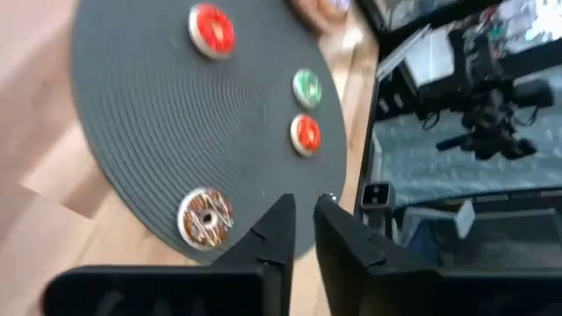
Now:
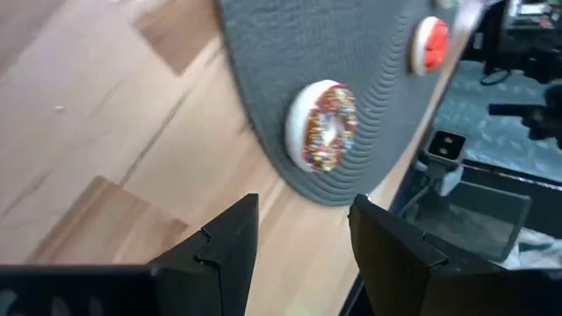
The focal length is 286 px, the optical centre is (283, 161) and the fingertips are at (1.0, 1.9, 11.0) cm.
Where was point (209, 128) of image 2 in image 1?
[120, 242]
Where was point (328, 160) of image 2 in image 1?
[211, 238]
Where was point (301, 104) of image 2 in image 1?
[181, 209]
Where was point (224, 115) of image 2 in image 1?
[130, 232]
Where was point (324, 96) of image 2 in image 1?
[192, 201]
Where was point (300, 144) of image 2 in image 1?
[185, 234]
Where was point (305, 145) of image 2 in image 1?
[187, 234]
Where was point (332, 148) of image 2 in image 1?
[213, 231]
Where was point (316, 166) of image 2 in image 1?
[202, 245]
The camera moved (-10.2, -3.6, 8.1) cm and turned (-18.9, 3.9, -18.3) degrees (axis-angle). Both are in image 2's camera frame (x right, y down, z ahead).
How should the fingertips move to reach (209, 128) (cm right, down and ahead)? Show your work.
Match in image 1: (120, 242)
Lens distortion: small
With the camera's turn undone = (120, 242) rotated by (18.9, -3.9, 18.3) degrees = (92, 89)
Disparity in x = 92 - 209 = -117 px
Pixels from centre = 92 - 283 = -191 px
Depth = (focal length × move right - pixels from centre × move ahead) / disparity = (286 × (-10.2) - (-191) × 8.1) / (-117) = (-2917.2 - (-1547.1)) / (-117) = -1370.1 / (-117) = 11.7 cm
Right of the camera = (x - centre x) × depth / focal length = (209 - 283) × 11.7 / 286 = -3.0 cm
Down from the camera = (y - centre y) × depth / focal length = (128 - 161) × 11.7 / 286 = -1.3 cm
Offset = (right, down, depth) - fingertips = (-3.0, -1.3, 11.7) - (1.0, 1.9, 11.0) = (-4.0, -3.2, 0.7) cm
Between the fingers? no
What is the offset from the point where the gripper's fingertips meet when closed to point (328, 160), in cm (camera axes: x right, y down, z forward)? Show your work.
Match in image 1: (211, 238)
Lens distortion: small
With the camera's turn undone = (211, 238) rotated by (18.9, -3.9, 18.3) degrees = (186, 114)
Disparity in x = 186 - 328 = -142 px
Pixels from centre = 186 - 283 = -97 px
Depth = (focal length × move right - pixels from centre × move ahead) / disparity = (286 × (-10.2) - (-97) × 8.1) / (-142) = (-2917.2 - (-785.7)) / (-142) = -2131.5 / (-142) = 15.0 cm
Right of the camera = (x - centre x) × depth / focal length = (328 - 283) × 15.0 / 286 = 2.4 cm
Down from the camera = (y - centre y) × depth / focal length = (160 - 161) × 15.0 / 286 = -0.1 cm
Offset = (right, down, depth) - fingertips = (2.4, -0.1, 15.0) - (1.0, 1.9, 11.0) = (1.4, -2.0, 4.0) cm
Between the fingers? no
